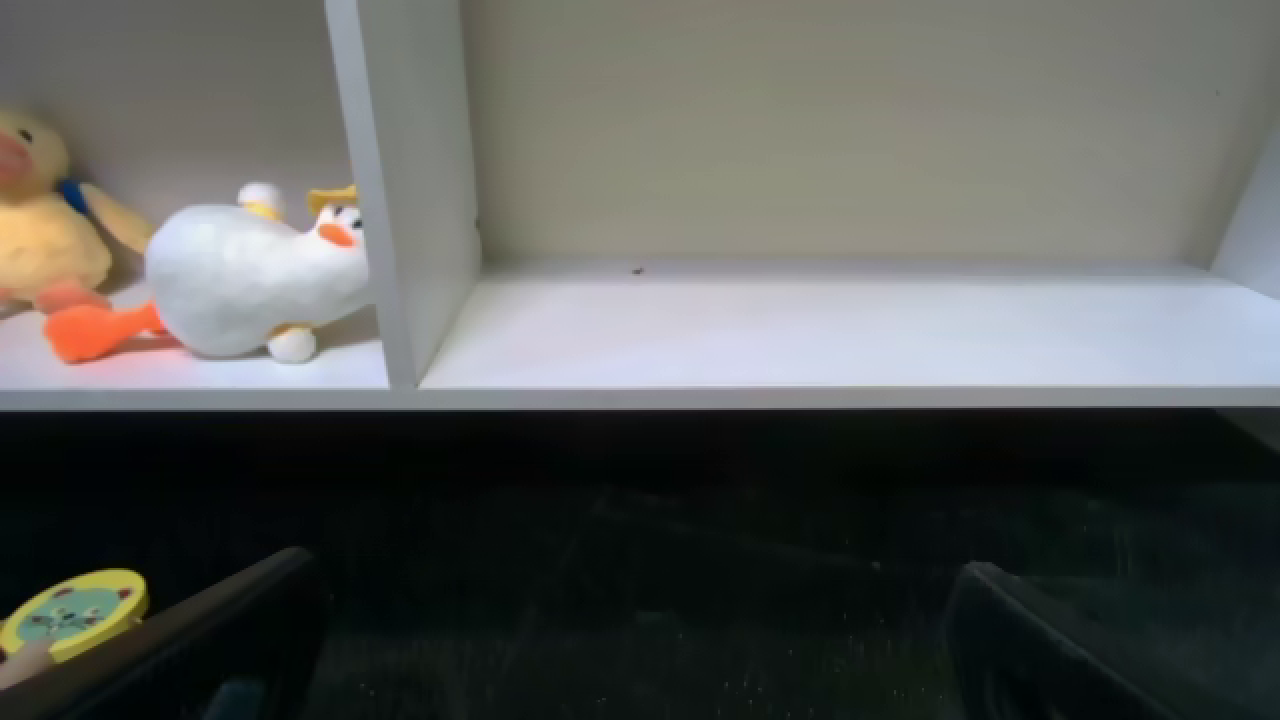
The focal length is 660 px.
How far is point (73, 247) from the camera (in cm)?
38.4
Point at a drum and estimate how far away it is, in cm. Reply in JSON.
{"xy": [75, 609], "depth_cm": 28.2}
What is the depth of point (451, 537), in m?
0.351
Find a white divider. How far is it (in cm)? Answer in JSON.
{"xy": [411, 201], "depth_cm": 31.6}
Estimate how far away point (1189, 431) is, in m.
0.448
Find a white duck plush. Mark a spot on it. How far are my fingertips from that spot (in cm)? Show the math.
Where the fingertips would meet: pixel (638, 567), depth ~ 9.9 cm
White duck plush: pixel (251, 277), depth ~ 31.3 cm
Ahead = object depth - fingertip depth = 31.3 - 9.9 = 21.4 cm
Right of the fingertips ~ -18.6 cm
Down from the fingertips ~ -7.3 cm
Distance = sqrt(ahead**2 + right**2 + down**2) = sqrt(21.4**2 + (-18.6)**2 + (-7.3)**2) = 29.3 cm
